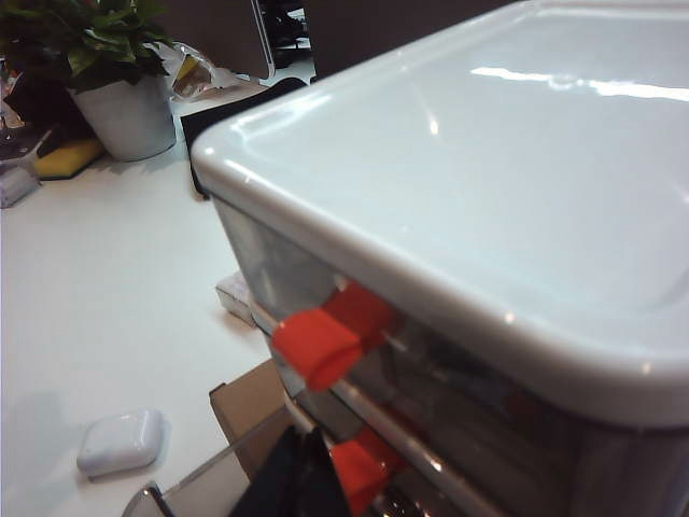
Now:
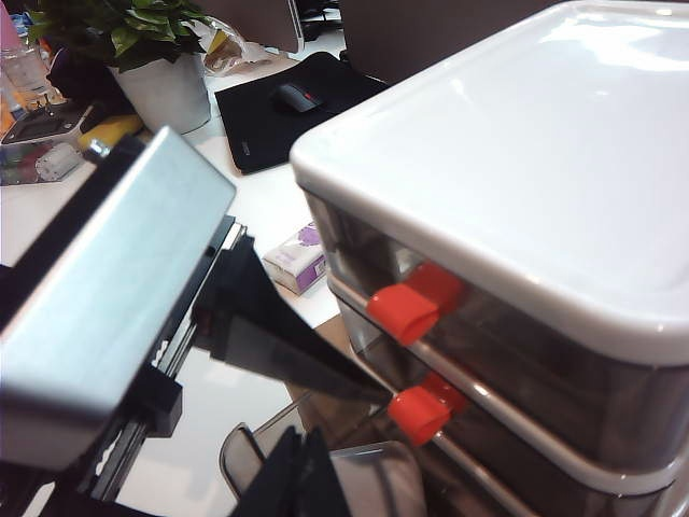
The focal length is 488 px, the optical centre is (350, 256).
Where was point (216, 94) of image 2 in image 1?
[182, 118]
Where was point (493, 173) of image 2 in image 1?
[427, 167]
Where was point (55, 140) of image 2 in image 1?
[8, 165]
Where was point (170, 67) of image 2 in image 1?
[131, 89]
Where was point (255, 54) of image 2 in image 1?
[225, 80]
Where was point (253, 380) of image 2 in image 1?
[198, 422]
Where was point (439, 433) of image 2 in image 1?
[379, 499]
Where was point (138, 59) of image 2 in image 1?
[96, 80]
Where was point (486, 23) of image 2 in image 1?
hidden
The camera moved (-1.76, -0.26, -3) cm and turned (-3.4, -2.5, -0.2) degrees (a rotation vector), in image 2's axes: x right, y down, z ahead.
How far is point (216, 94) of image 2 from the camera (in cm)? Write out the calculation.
In image 1: (182, 118)
Lens distortion: small
With the camera's turn undone = (182, 118) rotated by (3.4, 2.5, 0.2) degrees = (203, 88)
Shift in x = 203 - 216 = -13 px
Pixels from centre = 203 - 350 = -147 px
Depth = (focal length · move right - pixels from centre · move ahead) / shift = (488 · (-1.76) - (-147) · (-3)) / (-13) = (-858.88 - 441) / (-13) = -1299.88 / (-13) = 100.0 cm
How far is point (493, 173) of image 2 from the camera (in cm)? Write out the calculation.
In image 1: (427, 167)
Lens distortion: small
With the camera's turn undone = (427, 167) rotated by (3.4, 2.5, 0.2) degrees = (450, 136)
Shift in x = 450 - 493 = -43 px
Pixels from centre = 450 - 350 = 100 px
Depth = (focal length · move right - pixels from centre · move ahead) / shift = (488 · (-1.76) - 100 · (-3)) / (-43) = (-858.88 - (-300)) / (-43) = -558.88 / (-43) = 13.0 cm
